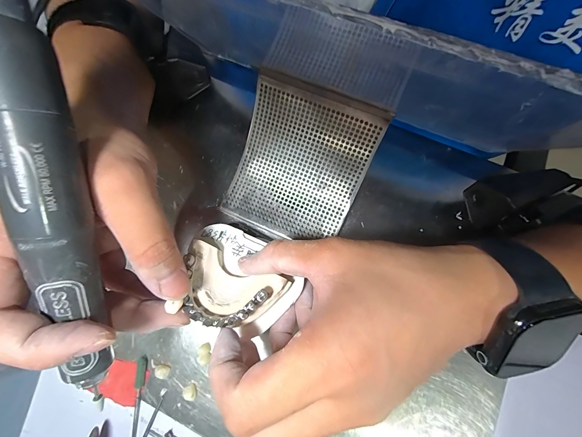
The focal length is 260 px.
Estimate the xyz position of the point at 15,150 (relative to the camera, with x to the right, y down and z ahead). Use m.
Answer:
(-0.095, -0.024, 0.090)

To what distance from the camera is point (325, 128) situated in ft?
0.630

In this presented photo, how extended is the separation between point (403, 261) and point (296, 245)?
0.187 feet

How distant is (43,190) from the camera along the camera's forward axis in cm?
9.5

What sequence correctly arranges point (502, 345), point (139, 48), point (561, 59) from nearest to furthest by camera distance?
1. point (502, 345)
2. point (561, 59)
3. point (139, 48)

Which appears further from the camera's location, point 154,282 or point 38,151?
point 154,282

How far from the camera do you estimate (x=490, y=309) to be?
0.121 m

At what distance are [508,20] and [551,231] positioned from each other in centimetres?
12.4

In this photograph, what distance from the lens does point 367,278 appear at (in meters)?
0.120

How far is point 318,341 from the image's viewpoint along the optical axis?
10.4 centimetres

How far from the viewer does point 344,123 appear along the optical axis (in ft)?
0.610

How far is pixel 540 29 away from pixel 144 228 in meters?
0.230

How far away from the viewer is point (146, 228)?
0.122 meters

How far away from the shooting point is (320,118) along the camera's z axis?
190mm

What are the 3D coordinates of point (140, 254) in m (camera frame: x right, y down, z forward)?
(-0.071, 0.017, 0.122)

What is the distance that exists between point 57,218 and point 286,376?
0.106 metres

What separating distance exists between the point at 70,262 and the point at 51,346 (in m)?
0.031

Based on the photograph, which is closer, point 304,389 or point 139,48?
point 304,389

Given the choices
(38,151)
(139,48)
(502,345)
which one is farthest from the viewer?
(139,48)

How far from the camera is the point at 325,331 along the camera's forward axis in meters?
0.106

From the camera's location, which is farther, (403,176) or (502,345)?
(403,176)

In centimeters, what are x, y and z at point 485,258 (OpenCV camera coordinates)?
(9.5, 1.9, 12.7)
